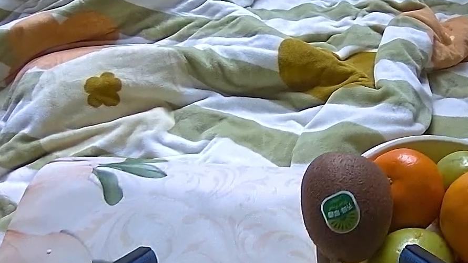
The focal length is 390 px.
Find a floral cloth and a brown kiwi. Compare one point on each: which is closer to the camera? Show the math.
Floral cloth: pixel (194, 231), depth ≈ 25.9 cm
Brown kiwi: pixel (347, 205), depth ≈ 19.1 cm
Depths: 19.1 < 25.9
Closer: brown kiwi
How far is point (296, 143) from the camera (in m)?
0.54
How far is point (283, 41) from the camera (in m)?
0.64
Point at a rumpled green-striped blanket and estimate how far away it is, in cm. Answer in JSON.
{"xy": [199, 57], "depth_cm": 62.8}
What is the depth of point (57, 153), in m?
0.55
